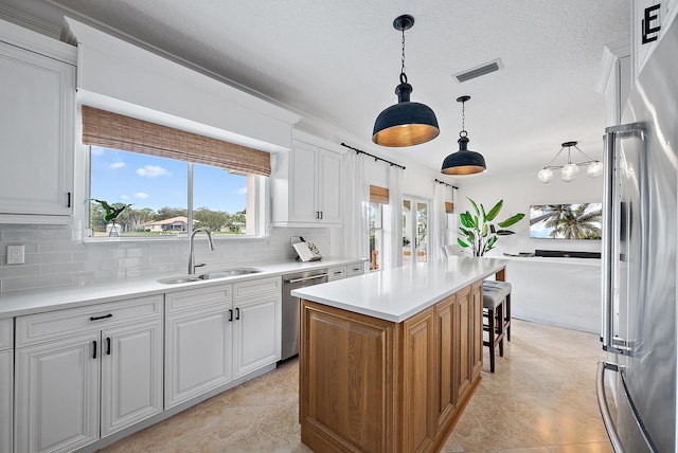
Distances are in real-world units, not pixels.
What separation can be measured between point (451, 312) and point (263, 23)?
2269mm

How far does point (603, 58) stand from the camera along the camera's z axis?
2.18m

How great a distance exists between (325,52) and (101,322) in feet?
7.76

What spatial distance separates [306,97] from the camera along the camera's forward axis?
3.08 m

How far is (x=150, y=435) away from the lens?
72.4 inches

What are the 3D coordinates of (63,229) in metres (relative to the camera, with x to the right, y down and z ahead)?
(-1.82, 0.02, 1.90)

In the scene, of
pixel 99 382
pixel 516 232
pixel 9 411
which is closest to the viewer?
pixel 9 411

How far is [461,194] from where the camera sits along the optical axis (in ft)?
26.0

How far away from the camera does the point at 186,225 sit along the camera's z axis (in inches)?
103

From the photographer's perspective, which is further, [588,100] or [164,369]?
[588,100]

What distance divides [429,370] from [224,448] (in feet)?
4.36

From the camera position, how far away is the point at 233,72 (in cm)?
260

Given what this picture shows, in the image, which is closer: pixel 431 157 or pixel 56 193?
pixel 56 193

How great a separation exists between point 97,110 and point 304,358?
6.98ft

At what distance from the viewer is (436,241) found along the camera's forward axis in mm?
6605

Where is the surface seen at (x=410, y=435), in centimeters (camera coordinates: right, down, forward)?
(34, 101, 139)

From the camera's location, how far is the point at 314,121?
3641 mm

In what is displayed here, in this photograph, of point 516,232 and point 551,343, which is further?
point 516,232

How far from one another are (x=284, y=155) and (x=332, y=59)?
106cm

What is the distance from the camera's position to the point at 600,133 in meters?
4.17

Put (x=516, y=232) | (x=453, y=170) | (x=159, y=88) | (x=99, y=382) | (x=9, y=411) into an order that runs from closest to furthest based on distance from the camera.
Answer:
1. (x=9, y=411)
2. (x=99, y=382)
3. (x=159, y=88)
4. (x=453, y=170)
5. (x=516, y=232)

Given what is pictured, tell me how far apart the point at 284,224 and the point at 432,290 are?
1.85 meters

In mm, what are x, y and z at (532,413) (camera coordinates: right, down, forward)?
(1407, 1360, 2102)
